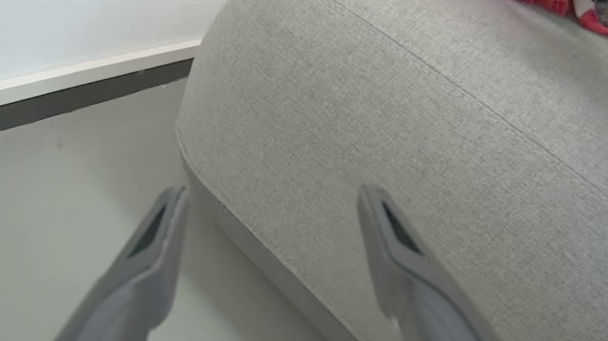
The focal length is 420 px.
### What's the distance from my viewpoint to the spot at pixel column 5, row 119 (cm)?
47.8

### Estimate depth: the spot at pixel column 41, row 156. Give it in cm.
48.7

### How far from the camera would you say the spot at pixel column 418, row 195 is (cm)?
29.6

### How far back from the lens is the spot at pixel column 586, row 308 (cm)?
26.5

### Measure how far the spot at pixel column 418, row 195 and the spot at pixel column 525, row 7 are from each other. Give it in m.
0.205

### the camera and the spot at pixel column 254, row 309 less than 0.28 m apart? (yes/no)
No.

